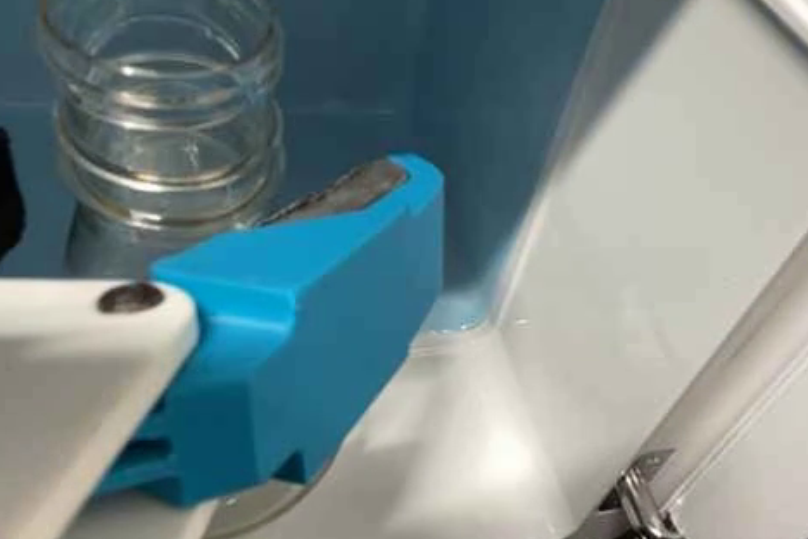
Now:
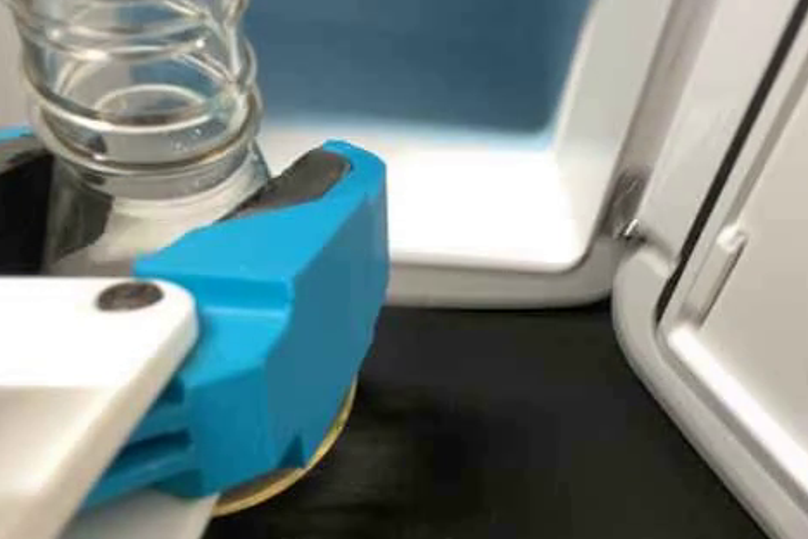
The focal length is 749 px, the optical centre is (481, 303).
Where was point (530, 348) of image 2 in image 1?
out of view
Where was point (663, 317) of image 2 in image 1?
out of view
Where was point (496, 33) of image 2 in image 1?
[374, 107]
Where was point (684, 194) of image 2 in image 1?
[758, 518]
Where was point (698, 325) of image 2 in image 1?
out of view
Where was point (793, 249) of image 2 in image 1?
out of view
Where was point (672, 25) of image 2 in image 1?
[754, 311]
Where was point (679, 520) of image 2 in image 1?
out of view
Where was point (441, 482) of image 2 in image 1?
out of view
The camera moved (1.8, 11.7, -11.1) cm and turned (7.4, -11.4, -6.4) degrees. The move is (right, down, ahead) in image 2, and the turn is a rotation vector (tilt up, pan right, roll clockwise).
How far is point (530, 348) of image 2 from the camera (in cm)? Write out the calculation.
In image 1: out of view, so can't triangulate
Depth ≈ 31.4 cm
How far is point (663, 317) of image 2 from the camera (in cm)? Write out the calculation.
In image 1: out of view, so can't triangulate
Depth ≈ 28.2 cm
